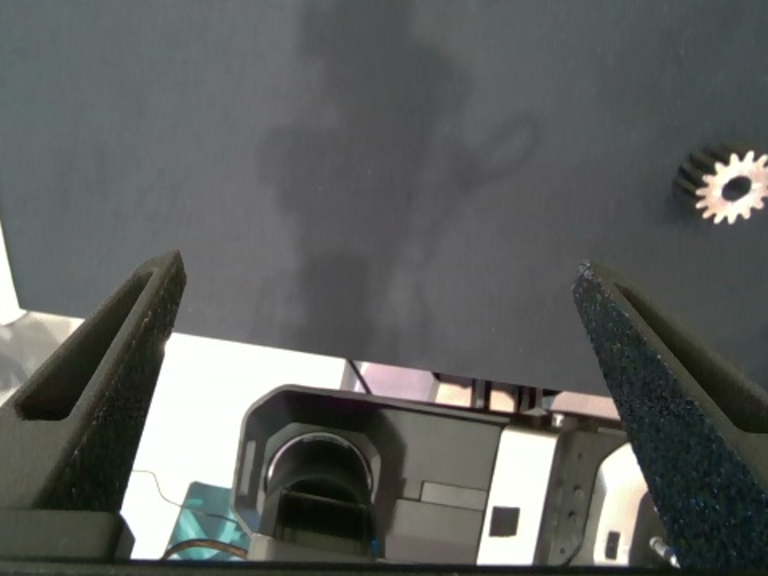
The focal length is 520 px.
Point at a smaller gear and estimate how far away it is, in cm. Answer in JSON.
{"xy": [725, 178], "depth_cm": 28.8}
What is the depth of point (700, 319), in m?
0.360
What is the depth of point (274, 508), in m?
0.333
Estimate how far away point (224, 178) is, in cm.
32.9
